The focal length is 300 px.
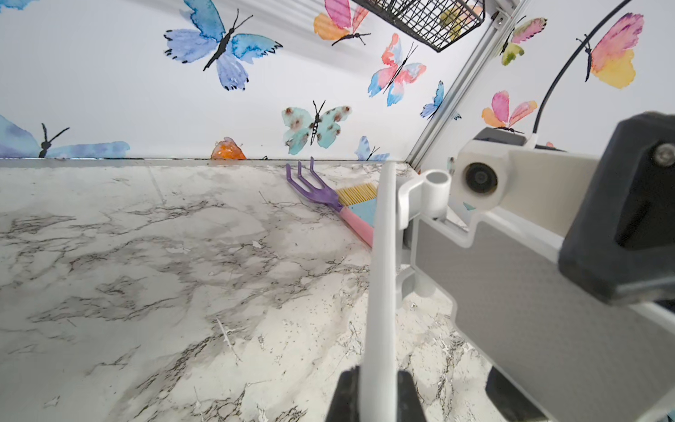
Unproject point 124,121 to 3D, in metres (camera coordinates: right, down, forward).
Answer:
(-0.259, -0.103, 0.400)

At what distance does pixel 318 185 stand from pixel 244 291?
0.827ft

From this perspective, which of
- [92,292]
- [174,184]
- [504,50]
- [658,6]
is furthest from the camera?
[504,50]

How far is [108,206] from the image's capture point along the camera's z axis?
0.342m

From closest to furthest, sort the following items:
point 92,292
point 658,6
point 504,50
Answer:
point 92,292 < point 658,6 < point 504,50

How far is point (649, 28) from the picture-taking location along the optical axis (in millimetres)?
481

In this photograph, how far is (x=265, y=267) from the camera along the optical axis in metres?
0.370

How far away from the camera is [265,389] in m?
0.277

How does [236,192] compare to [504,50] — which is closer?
[236,192]

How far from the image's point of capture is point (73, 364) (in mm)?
240

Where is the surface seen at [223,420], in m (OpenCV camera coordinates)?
(-0.090, 0.157, 0.249)

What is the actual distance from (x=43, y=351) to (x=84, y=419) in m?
0.058

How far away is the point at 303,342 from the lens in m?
0.322

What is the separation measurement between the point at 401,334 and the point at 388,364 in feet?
1.122

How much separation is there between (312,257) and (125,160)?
0.839 feet

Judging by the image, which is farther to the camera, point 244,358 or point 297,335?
point 297,335

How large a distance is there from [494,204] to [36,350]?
0.326 metres

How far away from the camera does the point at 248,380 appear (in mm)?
277

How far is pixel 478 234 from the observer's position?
93 mm

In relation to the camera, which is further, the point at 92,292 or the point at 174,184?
the point at 174,184

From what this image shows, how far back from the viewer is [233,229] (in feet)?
1.277

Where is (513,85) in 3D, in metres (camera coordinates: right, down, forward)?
(0.404, -0.269, 0.653)

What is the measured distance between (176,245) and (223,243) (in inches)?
1.88
